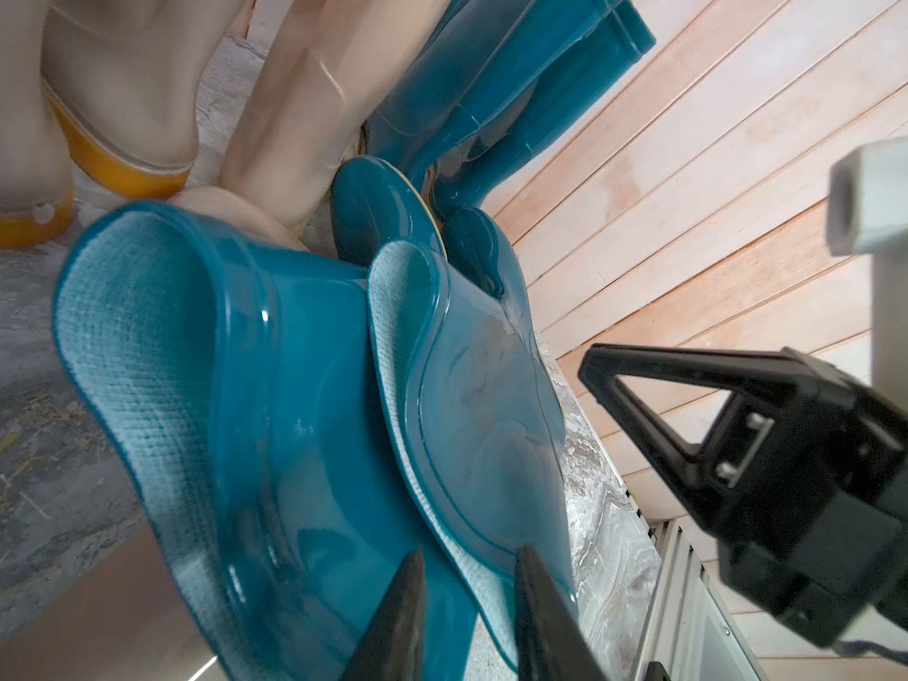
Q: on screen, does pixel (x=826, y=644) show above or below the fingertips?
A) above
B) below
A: B)
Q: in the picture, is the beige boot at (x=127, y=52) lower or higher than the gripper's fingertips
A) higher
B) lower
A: A)
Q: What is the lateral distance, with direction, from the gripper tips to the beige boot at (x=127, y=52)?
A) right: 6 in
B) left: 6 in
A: B)
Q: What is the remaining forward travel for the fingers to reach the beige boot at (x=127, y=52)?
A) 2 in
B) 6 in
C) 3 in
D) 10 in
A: B)
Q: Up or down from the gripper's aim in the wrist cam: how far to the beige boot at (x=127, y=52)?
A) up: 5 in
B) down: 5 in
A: A)
